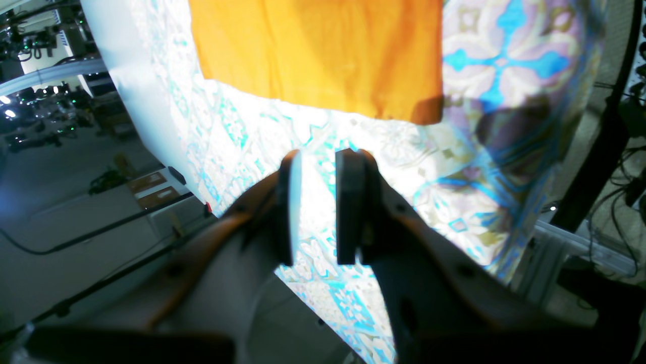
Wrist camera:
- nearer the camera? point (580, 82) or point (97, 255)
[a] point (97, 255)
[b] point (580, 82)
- [b]
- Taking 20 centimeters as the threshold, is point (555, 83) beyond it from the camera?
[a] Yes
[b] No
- [b]
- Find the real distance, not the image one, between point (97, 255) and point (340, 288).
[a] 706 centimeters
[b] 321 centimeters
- [b]
